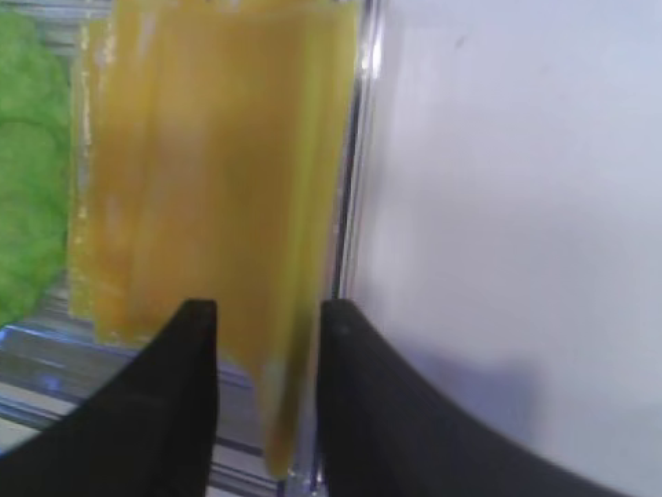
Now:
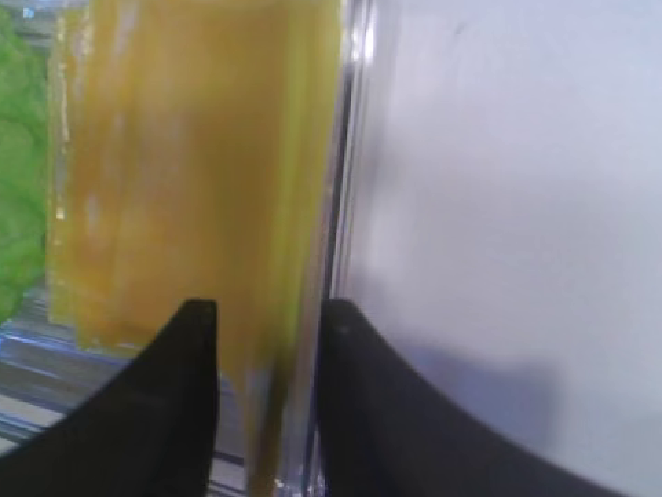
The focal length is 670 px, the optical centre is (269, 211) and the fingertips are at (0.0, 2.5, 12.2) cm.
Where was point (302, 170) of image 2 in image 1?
[317, 170]
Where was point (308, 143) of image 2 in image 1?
[323, 149]
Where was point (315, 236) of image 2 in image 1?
[328, 235]
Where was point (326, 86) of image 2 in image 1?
[341, 94]
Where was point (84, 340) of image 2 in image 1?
[103, 334]
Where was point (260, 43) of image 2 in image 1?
[277, 52]
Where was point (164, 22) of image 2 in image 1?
[183, 33]
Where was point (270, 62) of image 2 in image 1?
[287, 70]
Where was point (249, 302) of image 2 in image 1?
[265, 299]
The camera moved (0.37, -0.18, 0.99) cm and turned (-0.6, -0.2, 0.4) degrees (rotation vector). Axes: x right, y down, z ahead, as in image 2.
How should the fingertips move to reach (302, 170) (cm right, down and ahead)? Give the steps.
Same point in image 1: (317, 170)
Lens distortion: small
With the camera's turn undone = (317, 170) rotated by (0.6, 0.2, -0.4) degrees = (319, 163)
Shift in x = 319 - 302 = 17 px
Pixels from centre = 319 - 269 = 50 px
Depth = (focal length × move right - pixels from centre × move ahead) / shift = (670 × 0.37 - 50 × 0.99) / 17 = (247.9 - 49.5) / 17 = 198.4 / 17 = 11.7 cm
Right of the camera = (x - centre x) × depth / focal length = (302 - 269) × 11.7 / 670 = 0.6 cm
Down from the camera = (y - centre y) × depth / focal length = (170 - 211) × 11.7 / 670 = -0.7 cm
From the fingertips = (right, down, depth) - fingertips = (0.6, -0.7, 11.7) - (0.0, 2.5, 12.2) = (0.6, -3.2, -0.5) cm
Would the fingertips close on that exact spot? no
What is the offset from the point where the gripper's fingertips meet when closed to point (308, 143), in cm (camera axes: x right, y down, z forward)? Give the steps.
Same point in image 1: (323, 149)
Lens distortion: small
With the camera's turn undone = (323, 149) rotated by (0.6, 0.2, -0.4) degrees = (325, 142)
Shift in x = 325 - 308 = 17 px
Pixels from centre = 325 - 269 = 56 px
Depth = (focal length × move right - pixels from centre × move ahead) / shift = (670 × 0.37 - 56 × 0.99) / 17 = (247.9 - 55.44) / 17 = 192.46 / 17 = 11.3 cm
Right of the camera = (x - centre x) × depth / focal length = (308 - 269) × 11.3 / 670 = 0.7 cm
Down from the camera = (y - centre y) × depth / focal length = (143 - 211) × 11.3 / 670 = -1.1 cm
From the fingertips = (right, down, depth) - fingertips = (0.7, -1.1, 11.3) - (0.0, 2.5, 12.2) = (0.7, -3.6, -0.9) cm
Would the fingertips close on that exact spot? no
